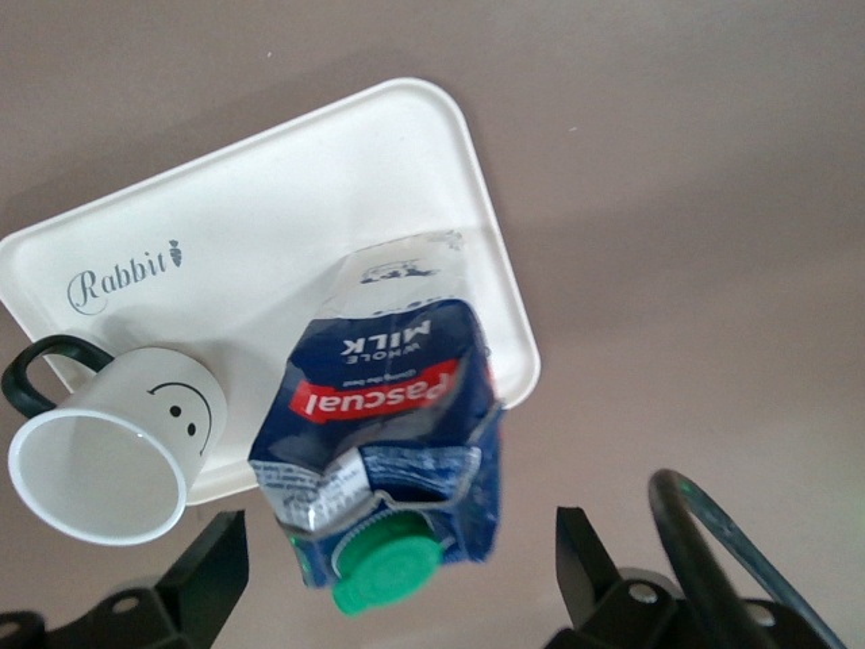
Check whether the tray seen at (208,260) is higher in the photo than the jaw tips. yes
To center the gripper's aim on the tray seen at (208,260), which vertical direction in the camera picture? up
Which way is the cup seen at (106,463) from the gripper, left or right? left
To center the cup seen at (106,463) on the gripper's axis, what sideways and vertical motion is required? left by 7.4 in; down by 1.6 in
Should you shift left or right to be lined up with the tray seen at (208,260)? left
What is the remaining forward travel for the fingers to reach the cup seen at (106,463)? approximately 5.9 in
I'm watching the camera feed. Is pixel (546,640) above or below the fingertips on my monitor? below
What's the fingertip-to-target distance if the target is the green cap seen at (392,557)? approximately 0.9 in
